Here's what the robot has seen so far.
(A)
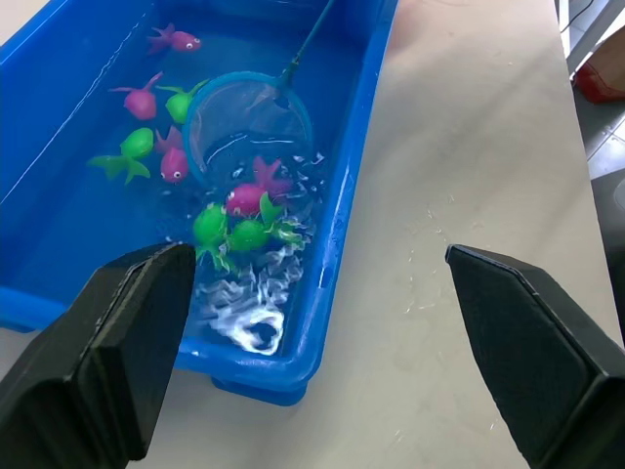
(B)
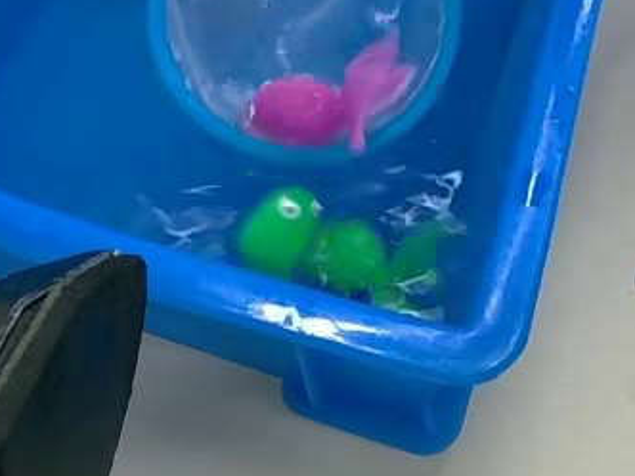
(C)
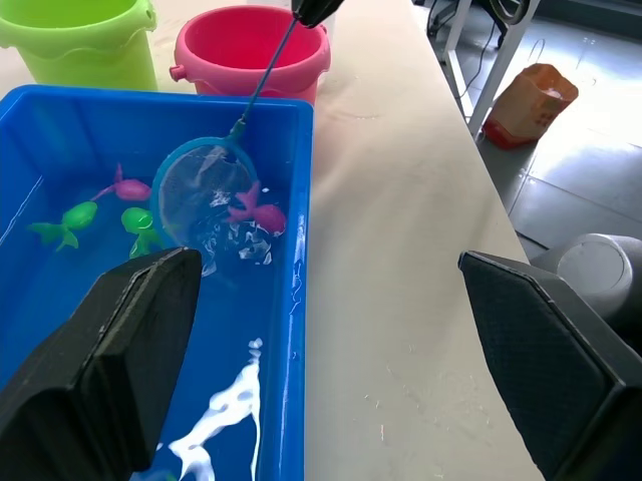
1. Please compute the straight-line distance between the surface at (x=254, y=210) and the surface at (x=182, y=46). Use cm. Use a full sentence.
In the real scene, the surface at (x=254, y=210) and the surface at (x=182, y=46) are separated by 12.5 cm, point to point.
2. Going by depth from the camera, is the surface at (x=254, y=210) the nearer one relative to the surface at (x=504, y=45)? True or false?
True.
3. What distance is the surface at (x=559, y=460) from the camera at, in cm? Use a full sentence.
The distance between the lens and the surface at (x=559, y=460) is 6.4 cm.
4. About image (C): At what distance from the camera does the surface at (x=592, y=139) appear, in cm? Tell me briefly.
The surface at (x=592, y=139) is at a depth of 153.2 cm.
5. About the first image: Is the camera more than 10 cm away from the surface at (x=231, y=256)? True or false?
True.
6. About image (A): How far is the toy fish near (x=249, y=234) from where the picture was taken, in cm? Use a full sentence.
The scene depth at the toy fish near (x=249, y=234) is 19.1 cm.
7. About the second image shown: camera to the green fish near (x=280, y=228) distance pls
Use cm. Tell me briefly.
The depth of the green fish near (x=280, y=228) is 19.0 cm.
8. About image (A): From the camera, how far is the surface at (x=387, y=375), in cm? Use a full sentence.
From where the picture was taken, the surface at (x=387, y=375) is about 18.8 cm away.
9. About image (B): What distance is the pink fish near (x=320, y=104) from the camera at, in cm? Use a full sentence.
The scene depth at the pink fish near (x=320, y=104) is 18.8 cm.
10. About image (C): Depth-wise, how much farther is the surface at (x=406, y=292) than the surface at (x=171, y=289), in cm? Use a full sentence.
Along the viewing axis, the surface at (x=406, y=292) lies beyond the surface at (x=171, y=289) by 16.0 cm.
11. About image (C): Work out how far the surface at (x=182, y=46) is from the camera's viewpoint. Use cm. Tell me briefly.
The scene depth at the surface at (x=182, y=46) is 26.0 cm.
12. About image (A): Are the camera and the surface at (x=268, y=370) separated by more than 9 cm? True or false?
True.
